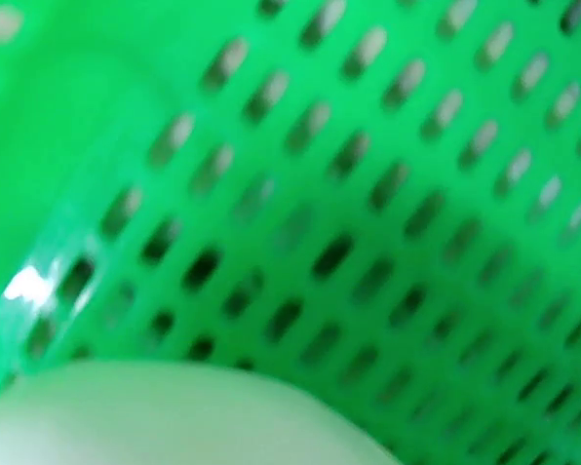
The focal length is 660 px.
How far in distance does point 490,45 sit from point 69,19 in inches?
2.13

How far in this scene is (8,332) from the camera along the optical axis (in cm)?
8.9

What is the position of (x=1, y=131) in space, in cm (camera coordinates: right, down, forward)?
(-3.6, -1.2, 7.4)

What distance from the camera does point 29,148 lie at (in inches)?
3.03

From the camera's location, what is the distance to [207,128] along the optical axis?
3.25 inches

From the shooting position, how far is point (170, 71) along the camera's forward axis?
0.259 ft

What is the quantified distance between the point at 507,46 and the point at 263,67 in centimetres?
3.3

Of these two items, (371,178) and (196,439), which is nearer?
(196,439)

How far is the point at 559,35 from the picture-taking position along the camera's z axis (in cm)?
8.2

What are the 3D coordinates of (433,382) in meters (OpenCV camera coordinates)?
(0.021, 0.023, 0.096)

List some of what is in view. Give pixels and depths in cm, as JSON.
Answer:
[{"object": "white gourd", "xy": [134, 452], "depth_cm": 6.2}, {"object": "green basket", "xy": [570, 60], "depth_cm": 8.3}]

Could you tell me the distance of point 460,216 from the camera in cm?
8.9

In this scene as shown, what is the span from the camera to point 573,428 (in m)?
0.102

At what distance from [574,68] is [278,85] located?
0.041 meters

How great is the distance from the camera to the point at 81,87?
2.99 inches

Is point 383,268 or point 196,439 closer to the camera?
point 196,439
